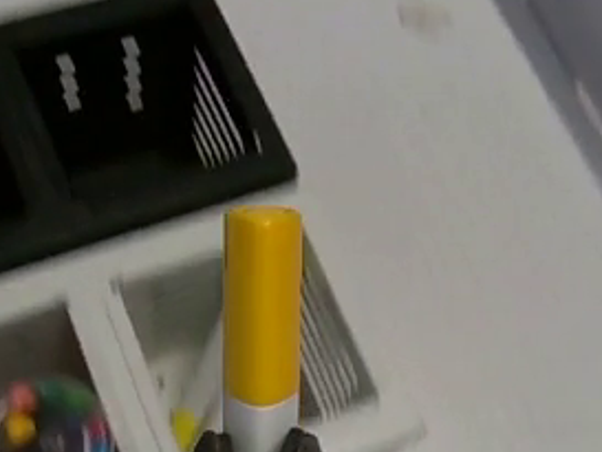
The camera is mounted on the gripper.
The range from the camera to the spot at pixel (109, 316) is 306 millimetres.
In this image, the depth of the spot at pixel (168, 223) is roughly 334 millimetres.
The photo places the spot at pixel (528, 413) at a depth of 451 millimetres.
